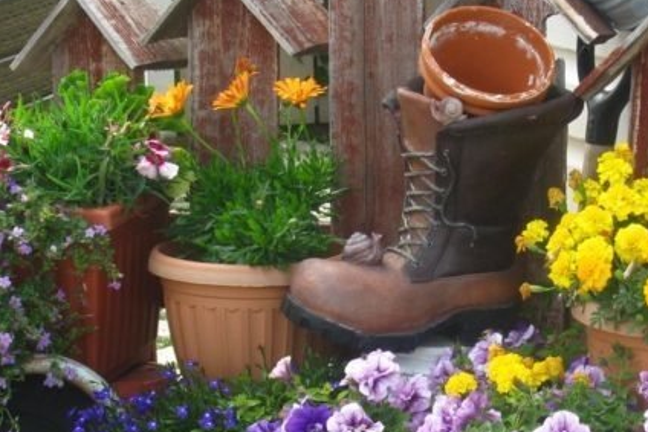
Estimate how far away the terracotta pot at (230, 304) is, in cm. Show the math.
Edge pixels: (149, 271), (290, 271)
Physical size ~ 19.6 cm
Size in the image = 290 - 149 = 141 px
Focal length ~ 1880 px
Depth = focal length * physical size / size in the image = 1880 * 19.6 / 141 = 261.3 cm
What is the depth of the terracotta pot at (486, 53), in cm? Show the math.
Edge pixels: (418, 59), (556, 59)
Physical size ~ 18.5 cm
Size in the image = 556 - 418 = 138 px
Depth = focal length * physical size / size in the image = 1880 * 18.5 / 138 = 252.0 cm
